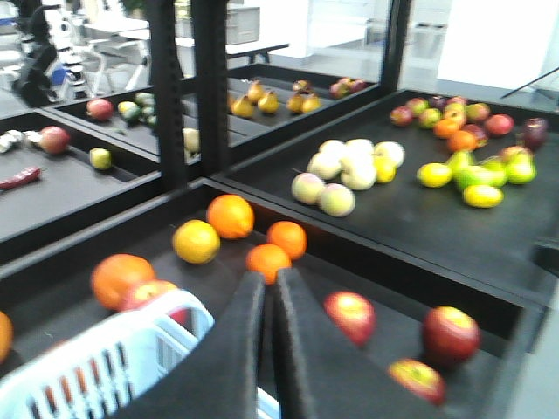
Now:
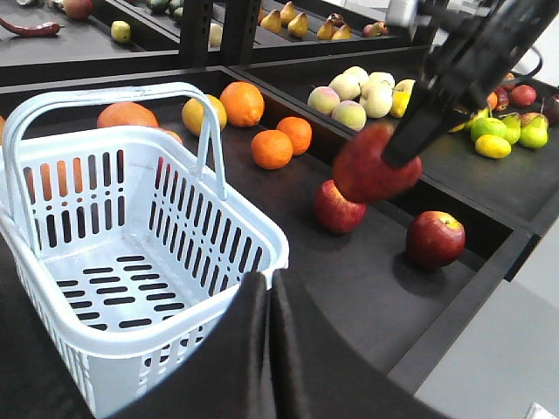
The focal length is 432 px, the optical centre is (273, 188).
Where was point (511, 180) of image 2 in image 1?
[508, 229]
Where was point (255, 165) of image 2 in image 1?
hidden
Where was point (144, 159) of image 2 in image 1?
[144, 341]
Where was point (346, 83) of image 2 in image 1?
[325, 163]
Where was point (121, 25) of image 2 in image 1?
[101, 154]
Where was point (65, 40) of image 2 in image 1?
[48, 183]
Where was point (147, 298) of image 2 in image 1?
out of view
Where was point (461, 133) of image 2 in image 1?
[448, 185]
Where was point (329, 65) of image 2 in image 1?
[305, 143]
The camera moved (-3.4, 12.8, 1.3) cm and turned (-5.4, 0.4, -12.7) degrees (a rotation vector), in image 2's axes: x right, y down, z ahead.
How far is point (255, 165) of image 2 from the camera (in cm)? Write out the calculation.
Match in image 1: hidden, so can't triangulate
Estimated depth: about 78.9 cm
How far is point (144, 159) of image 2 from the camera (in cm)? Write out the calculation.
Match in image 1: (144, 341)
Lens distortion: small
With the camera's turn undone = (144, 341) rotated by (5.4, -0.4, 12.7) degrees = (119, 266)
Shift in y = 266 - 159 = 107 px
Pixels from centre = 266 - 188 = 78 px
Depth = (focal length * move down - pixels from centre * move ahead) / shift = (432 * 12.8 - 78 * 1.3) / 107 = (5529.6 - 101.4) / 107 = 5428.2 / 107 = 50.7 cm
